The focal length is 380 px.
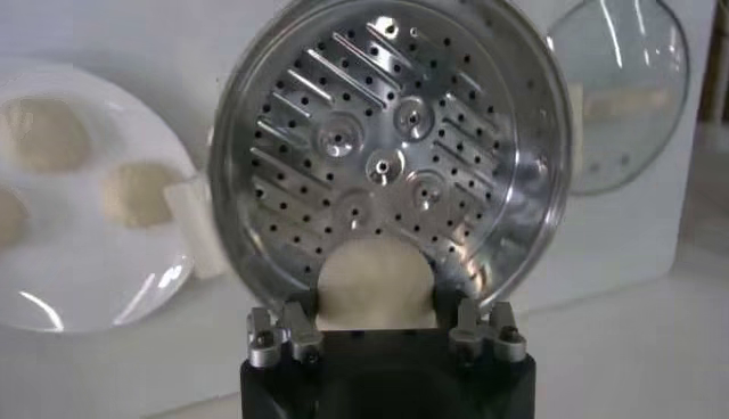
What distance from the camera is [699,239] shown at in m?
0.824

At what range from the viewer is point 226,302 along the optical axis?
1.716 ft

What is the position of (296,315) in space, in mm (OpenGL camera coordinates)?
(-33, -47, -175)

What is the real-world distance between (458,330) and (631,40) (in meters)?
0.599

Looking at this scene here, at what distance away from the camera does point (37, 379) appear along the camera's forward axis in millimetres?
493

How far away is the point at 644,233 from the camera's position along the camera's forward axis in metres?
0.668

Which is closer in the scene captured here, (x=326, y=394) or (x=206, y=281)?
(x=326, y=394)

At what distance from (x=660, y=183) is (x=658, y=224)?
8.0 cm

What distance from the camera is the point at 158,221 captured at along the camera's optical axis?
45.6 cm

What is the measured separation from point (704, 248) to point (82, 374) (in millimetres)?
1149

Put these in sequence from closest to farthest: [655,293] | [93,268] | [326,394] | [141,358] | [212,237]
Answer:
[326,394], [212,237], [93,268], [141,358], [655,293]

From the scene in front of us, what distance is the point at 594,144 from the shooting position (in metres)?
0.577

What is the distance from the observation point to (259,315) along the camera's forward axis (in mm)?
177

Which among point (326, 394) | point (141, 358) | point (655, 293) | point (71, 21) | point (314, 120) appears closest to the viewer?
point (326, 394)

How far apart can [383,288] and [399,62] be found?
0.695 feet

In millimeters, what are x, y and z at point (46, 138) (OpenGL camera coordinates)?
(-352, 85, -407)

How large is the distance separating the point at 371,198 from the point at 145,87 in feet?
0.961

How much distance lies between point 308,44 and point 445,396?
28.7cm

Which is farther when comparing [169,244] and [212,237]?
[169,244]

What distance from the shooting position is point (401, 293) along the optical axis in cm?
23.2

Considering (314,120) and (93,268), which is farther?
(93,268)

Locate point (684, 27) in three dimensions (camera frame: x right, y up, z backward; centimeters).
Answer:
(47.4, 28.1, -55.6)

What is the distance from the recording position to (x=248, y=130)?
32.2 cm
